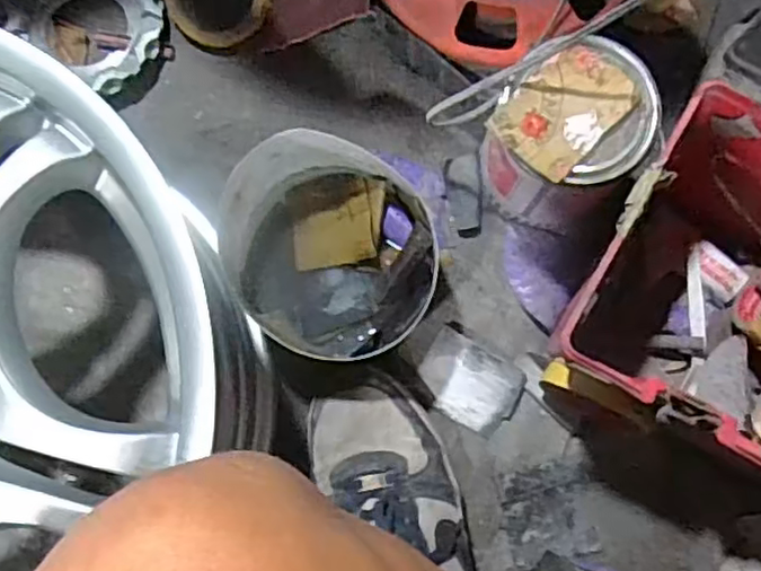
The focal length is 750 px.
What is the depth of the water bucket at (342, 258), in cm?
57.0
